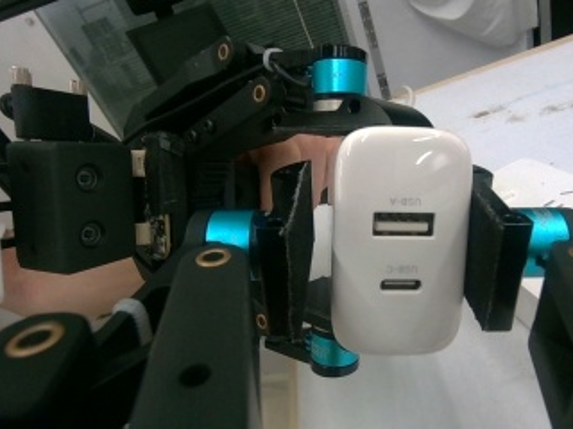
**What is the true length of the white charger seen at (401, 186), not its size in pixels?
A) 0.239 m
B) 0.054 m
C) 0.145 m
D) 0.089 m**
B

**The white charger seen at (401, 186) width?
A) 0.032 m
B) 0.053 m**
A

**Could you estimate how far the white charger seen at (401, 186) is from the camera?
A) 0.059 m
B) 0.039 m
C) 0.136 m
D) 0.089 m**
D

